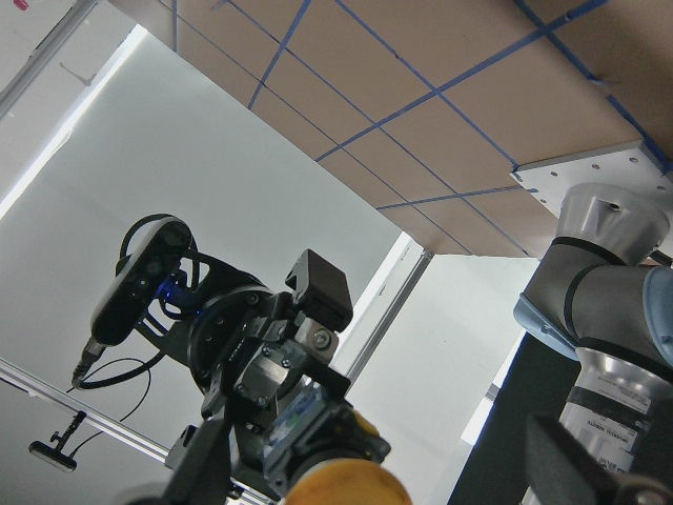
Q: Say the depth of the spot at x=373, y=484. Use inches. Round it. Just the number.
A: 8
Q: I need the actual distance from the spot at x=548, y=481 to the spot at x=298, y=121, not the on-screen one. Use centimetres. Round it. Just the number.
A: 116
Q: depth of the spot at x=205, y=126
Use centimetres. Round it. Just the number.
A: 234
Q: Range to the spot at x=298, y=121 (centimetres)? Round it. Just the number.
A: 121
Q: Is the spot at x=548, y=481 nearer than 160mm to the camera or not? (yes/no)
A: Yes
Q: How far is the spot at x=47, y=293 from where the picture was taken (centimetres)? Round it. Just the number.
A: 219
